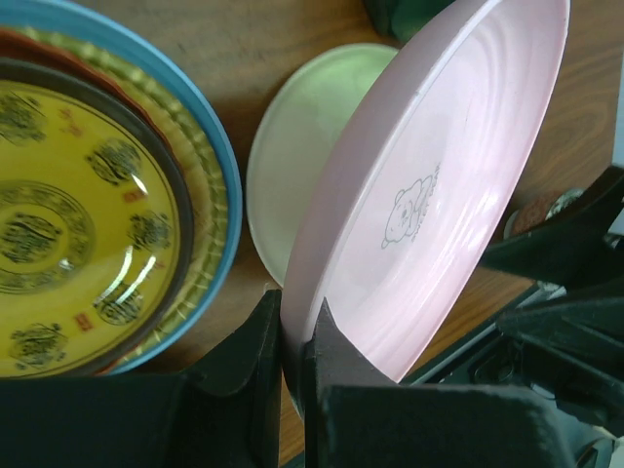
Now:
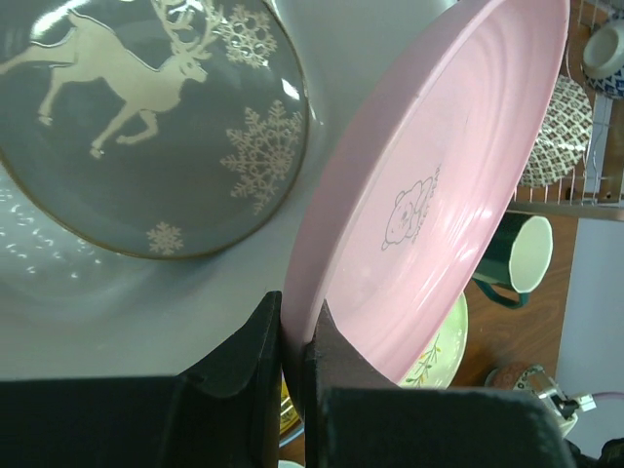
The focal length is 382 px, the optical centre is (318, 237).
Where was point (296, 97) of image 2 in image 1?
out of view
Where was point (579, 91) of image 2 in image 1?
out of view
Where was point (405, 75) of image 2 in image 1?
moved
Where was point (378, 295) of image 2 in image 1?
moved
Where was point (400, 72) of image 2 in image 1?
moved
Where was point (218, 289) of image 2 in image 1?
out of view
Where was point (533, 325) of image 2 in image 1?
[569, 143]
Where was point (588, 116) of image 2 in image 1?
out of view
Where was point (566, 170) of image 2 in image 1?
out of view
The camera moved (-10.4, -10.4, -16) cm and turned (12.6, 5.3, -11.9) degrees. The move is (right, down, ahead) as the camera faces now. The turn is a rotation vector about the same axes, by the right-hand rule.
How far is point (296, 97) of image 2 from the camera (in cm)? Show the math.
Same point in image 1: out of view, so can't triangulate
Depth by eye ≈ 32.2 cm
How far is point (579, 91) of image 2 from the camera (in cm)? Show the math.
Same point in image 1: out of view, so can't triangulate
Depth by eye ≈ 35.2 cm
